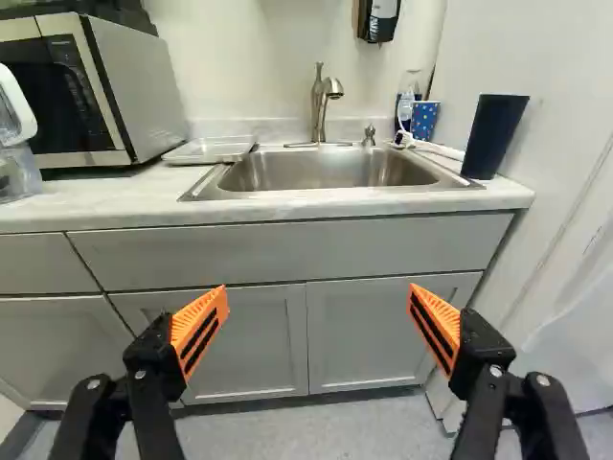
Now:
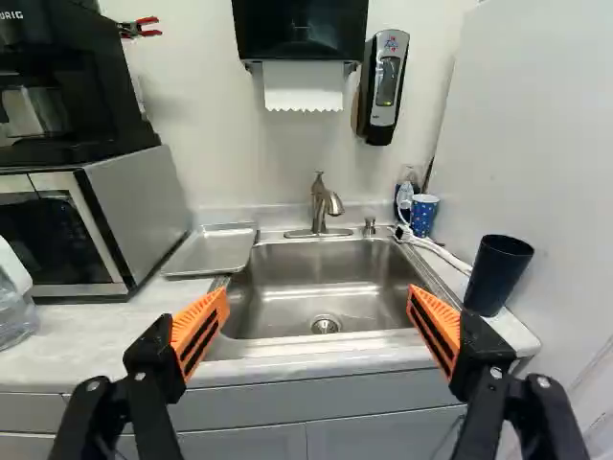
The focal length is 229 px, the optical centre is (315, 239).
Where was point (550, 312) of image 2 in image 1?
[545, 157]
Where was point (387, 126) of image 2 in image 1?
[389, 18]
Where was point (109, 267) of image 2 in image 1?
[111, 129]
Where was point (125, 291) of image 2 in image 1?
[128, 162]
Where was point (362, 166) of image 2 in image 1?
[362, 73]
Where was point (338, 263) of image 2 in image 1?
[338, 174]
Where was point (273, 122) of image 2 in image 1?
[271, 14]
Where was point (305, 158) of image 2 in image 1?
[304, 63]
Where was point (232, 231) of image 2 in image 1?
[231, 143]
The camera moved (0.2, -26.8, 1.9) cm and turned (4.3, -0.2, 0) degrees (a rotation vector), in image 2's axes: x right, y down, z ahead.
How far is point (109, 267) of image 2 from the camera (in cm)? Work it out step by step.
Same point in image 1: (111, 129)
Lens distortion: small
Without the rotation = (111, 129) rotated by (-4.3, 0.2, 0) degrees = (119, 150)
Disparity in y = 150 - 267 = -117 px
Pixels from centre = 150 - 239 = -89 px
Depth = (focal length * move down - pixels from centre * move ahead) / disparity = (229 * (-26.8) - (-89) * 1.9) / (-117) = (-6137.2 - (-169.1)) / (-117) = -5968.1 / (-117) = 51.0 cm
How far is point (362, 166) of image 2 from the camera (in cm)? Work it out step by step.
Same point in image 1: (362, 73)
Lens distortion: small
Without the rotation = (362, 73) rotated by (-4.3, 0.2, 0) degrees = (361, 98)
Disparity in y = 98 - 166 = -68 px
Pixels from centre = 98 - 239 = -141 px
Depth = (focal length * move down - pixels from centre * move ahead) / disparity = (229 * (-26.8) - (-141) * 1.9) / (-68) = (-6137.2 - (-267.9)) / (-68) = -5869.3 / (-68) = 86.3 cm
